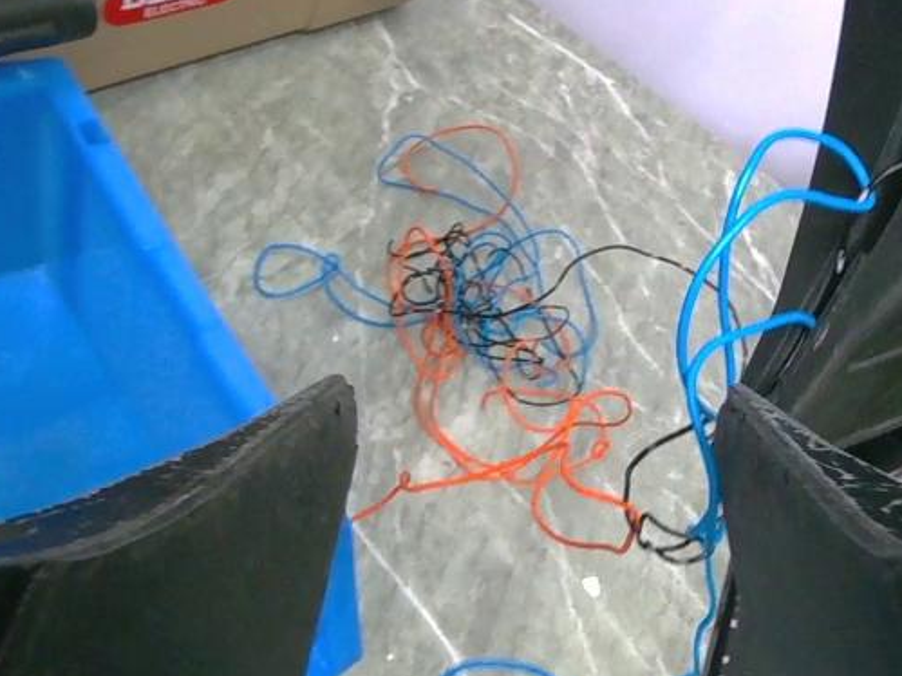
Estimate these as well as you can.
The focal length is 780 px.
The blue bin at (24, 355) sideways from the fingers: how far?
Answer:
Probably 22.3cm left.
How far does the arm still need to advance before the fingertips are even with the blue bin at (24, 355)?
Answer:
About 10.6cm along the axis.
